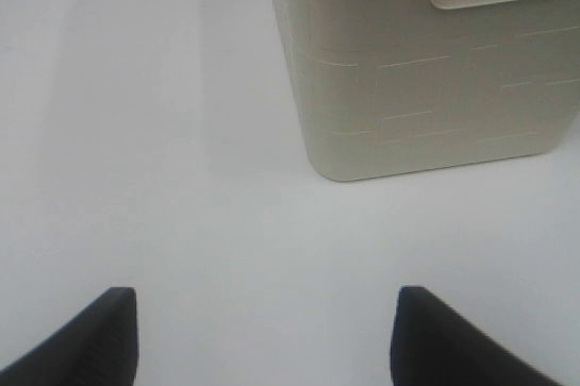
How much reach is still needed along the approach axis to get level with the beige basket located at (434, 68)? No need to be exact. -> approximately 24cm
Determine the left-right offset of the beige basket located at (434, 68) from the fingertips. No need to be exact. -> right 11cm
